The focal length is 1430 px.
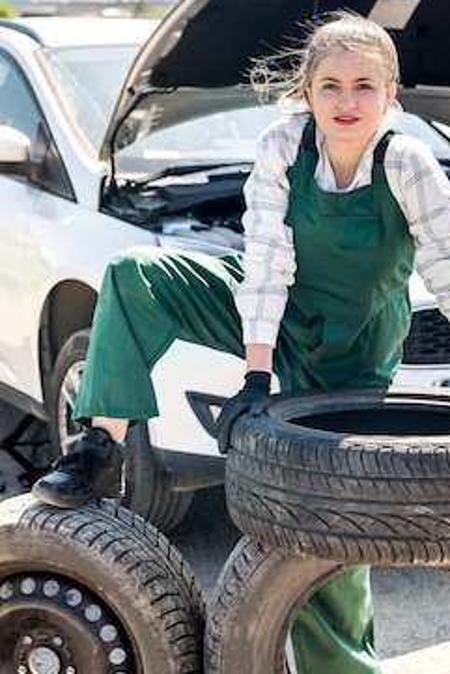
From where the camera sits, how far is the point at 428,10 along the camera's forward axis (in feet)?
17.1

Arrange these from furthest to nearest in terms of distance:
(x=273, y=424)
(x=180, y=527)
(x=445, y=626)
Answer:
1. (x=180, y=527)
2. (x=445, y=626)
3. (x=273, y=424)

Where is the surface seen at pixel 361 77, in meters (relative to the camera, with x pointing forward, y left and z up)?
(3.28, -0.32, 0.60)

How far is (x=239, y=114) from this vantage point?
5.63 m

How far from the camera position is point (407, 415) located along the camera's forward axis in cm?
347

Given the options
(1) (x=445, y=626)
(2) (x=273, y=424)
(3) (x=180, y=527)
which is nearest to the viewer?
(2) (x=273, y=424)

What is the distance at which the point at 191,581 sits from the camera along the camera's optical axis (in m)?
3.33

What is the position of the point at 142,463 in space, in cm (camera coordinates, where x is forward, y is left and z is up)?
(459, 26, -40)

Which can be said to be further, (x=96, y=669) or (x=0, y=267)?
(x=0, y=267)

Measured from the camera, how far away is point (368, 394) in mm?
3409

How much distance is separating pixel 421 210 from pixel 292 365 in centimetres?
54

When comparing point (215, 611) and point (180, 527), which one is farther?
point (180, 527)

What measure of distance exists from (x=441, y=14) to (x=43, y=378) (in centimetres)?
199

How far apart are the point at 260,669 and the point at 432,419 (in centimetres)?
77

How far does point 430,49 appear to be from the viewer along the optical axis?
5448 mm

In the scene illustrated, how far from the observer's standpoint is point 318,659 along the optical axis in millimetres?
3619

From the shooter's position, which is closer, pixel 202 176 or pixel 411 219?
pixel 411 219

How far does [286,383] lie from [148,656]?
2.62ft

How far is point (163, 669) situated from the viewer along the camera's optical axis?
10.4 feet

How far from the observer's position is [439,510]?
287 centimetres

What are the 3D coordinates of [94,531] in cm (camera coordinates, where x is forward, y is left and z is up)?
(324, 29, -43)

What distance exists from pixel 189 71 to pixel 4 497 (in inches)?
69.4

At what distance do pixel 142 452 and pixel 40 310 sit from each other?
82 cm
